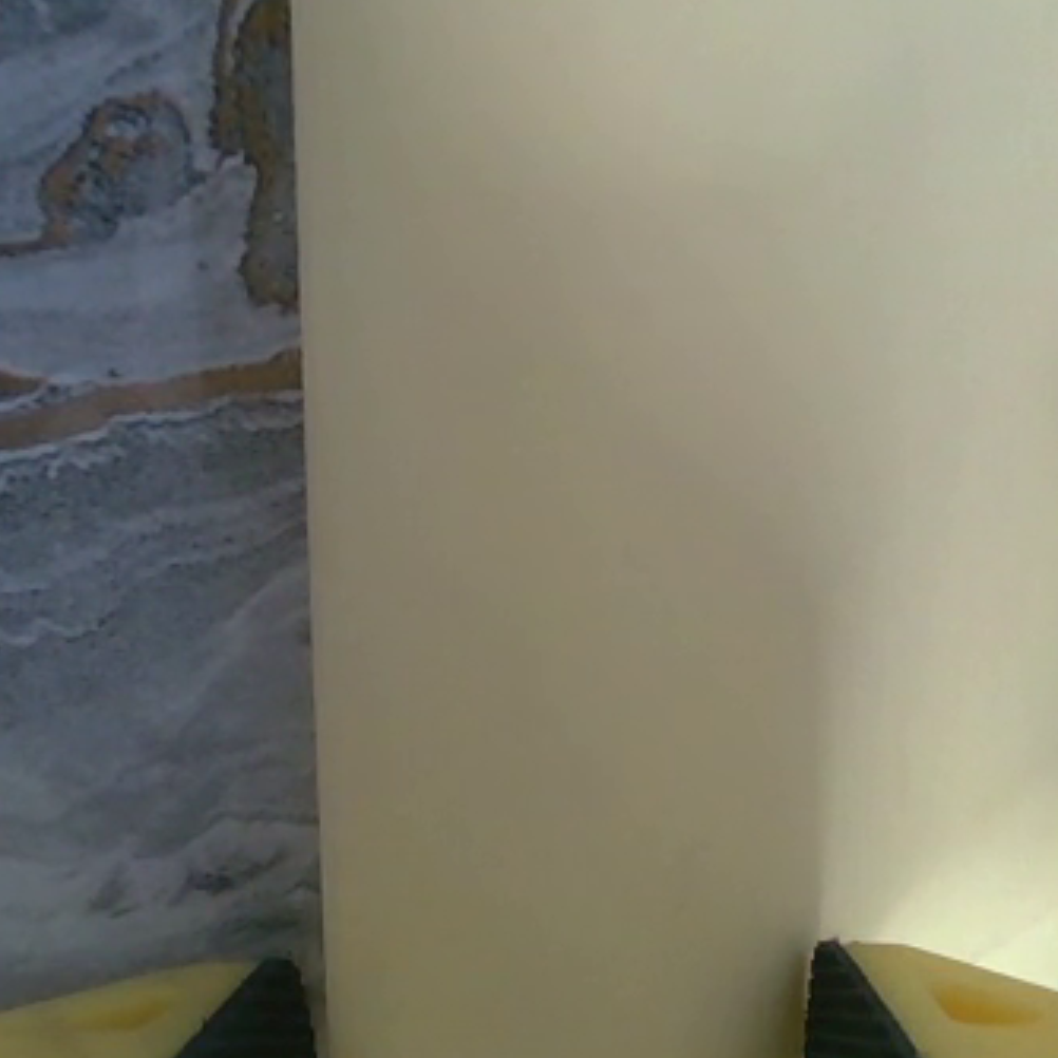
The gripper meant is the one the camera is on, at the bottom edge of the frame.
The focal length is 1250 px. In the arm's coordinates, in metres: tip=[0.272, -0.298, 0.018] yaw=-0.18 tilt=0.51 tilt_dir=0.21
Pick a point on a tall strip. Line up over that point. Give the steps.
Tall strip: at (701, 416)
Where the gripper would land: (537, 1005)
Error right in the picture ≈ 0.012 m
Error up in the picture ≈ 0.044 m
Picture right, in the arm's axes = (cos(yaw), sin(yaw)) = (cos(-0.18), sin(-0.18)) = (0.984, -0.179)
Picture up, in the arm's axes = (-sin(yaw), cos(yaw)) = (0.179, 0.984)
Move = error right · picture right + error up · picture up = 0.012 · (0.984, -0.179) + 0.044 · (0.179, 0.984) = (0.020, 0.041) m
Target = tip + move = (0.272, -0.298) + (0.020, 0.041) = (0.292, -0.257) m
Length of the move = √(0.020² + 0.041²) = 0.046 m
Already lined up (within 0.02 m)? 0.046 ≥ 0.02, so no
